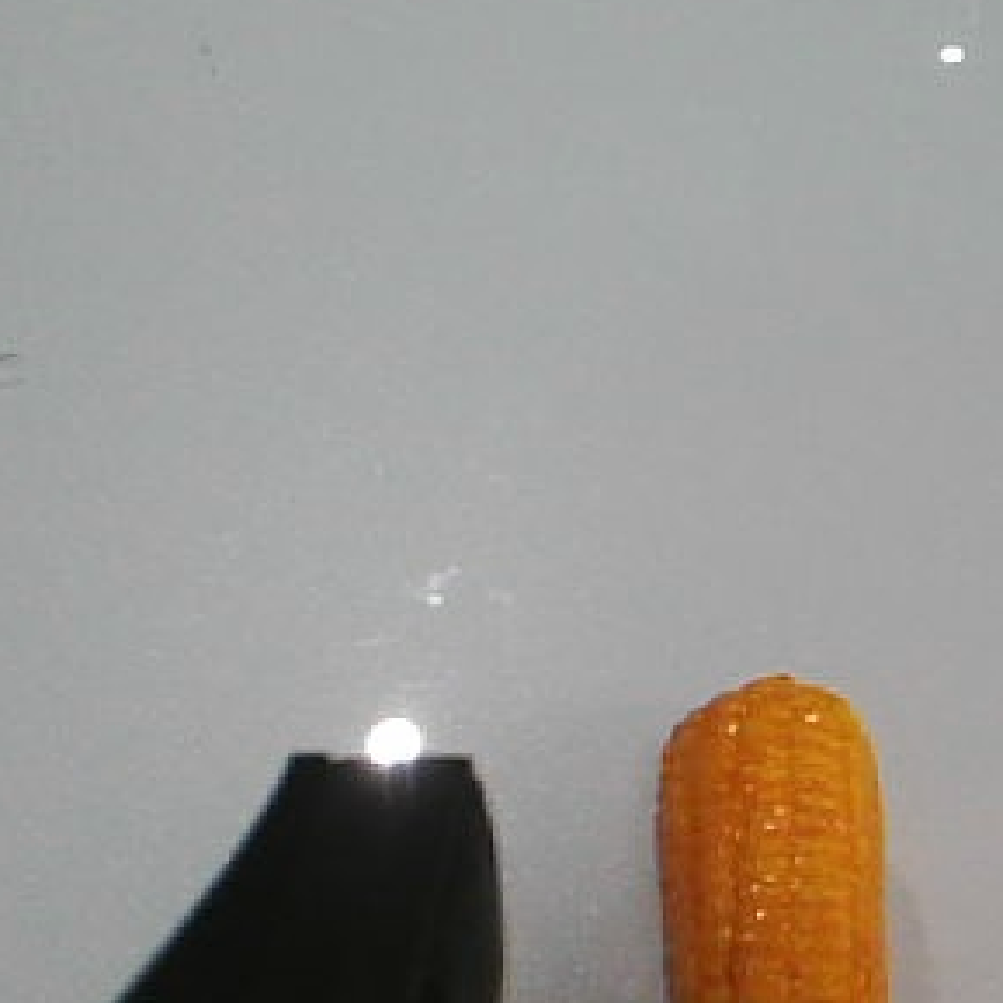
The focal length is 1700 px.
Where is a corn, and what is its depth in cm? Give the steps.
Location: (775, 838)
Endpoints: (668, 983), (886, 977)
Size in the image = √((886 − 668)² + (983 − 977)²) = 218 px
Real size ≈ 3.9 cm
Distance = focal length × real size ÷ size in the image = 1700 × 3.9 ÷ 218 = 30.4 cm
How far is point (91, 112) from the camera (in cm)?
52.7
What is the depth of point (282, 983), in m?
0.089
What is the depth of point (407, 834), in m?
0.101
